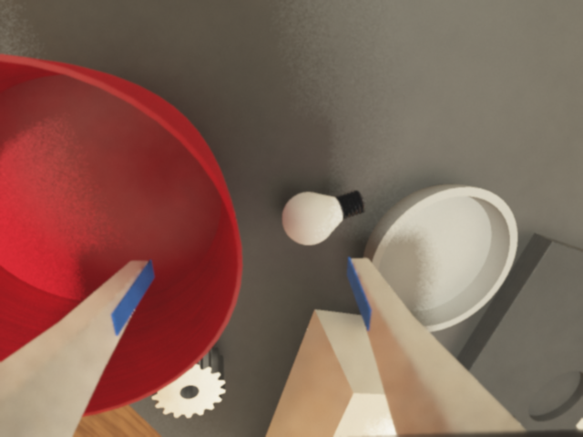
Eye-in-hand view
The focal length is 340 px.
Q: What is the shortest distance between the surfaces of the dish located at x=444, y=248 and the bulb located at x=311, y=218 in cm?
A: 1.7
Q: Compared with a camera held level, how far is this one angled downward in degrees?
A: 64
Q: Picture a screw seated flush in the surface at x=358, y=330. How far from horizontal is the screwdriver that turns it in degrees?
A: 0
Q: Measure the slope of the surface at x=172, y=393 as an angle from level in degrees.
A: 0
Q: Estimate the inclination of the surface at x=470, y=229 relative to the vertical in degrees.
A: 90
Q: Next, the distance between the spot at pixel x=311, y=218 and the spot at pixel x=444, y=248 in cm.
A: 9.6
